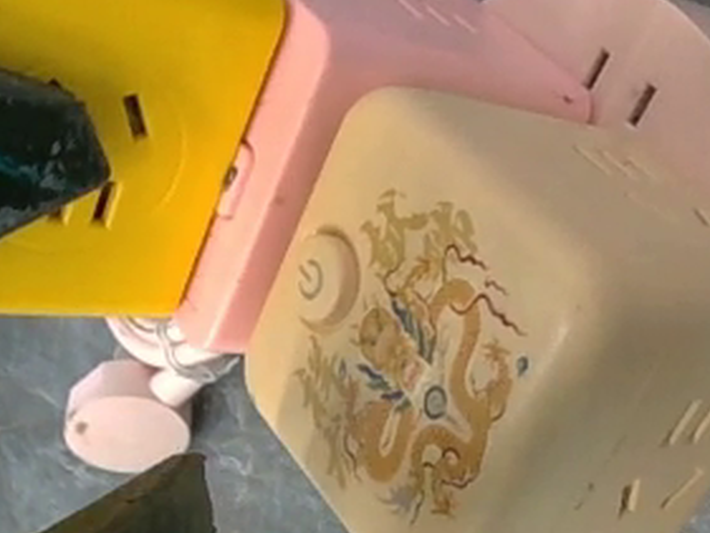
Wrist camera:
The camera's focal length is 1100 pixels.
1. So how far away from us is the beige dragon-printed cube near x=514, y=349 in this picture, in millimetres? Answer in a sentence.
Along the camera's viewing axis, the beige dragon-printed cube near x=514, y=349 is 131mm out.
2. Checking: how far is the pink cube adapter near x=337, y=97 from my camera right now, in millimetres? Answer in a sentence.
In this image, the depth of the pink cube adapter near x=337, y=97 is roughly 163mm.
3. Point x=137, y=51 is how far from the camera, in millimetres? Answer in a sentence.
The depth of point x=137, y=51 is 156mm.
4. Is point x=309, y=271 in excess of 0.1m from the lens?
Yes
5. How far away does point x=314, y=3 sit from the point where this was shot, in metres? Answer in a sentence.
The camera sees point x=314, y=3 at a depth of 0.166m.
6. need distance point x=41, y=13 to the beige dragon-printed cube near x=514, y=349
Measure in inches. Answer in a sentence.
The distance from point x=41, y=13 to the beige dragon-printed cube near x=514, y=349 is 2.9in.
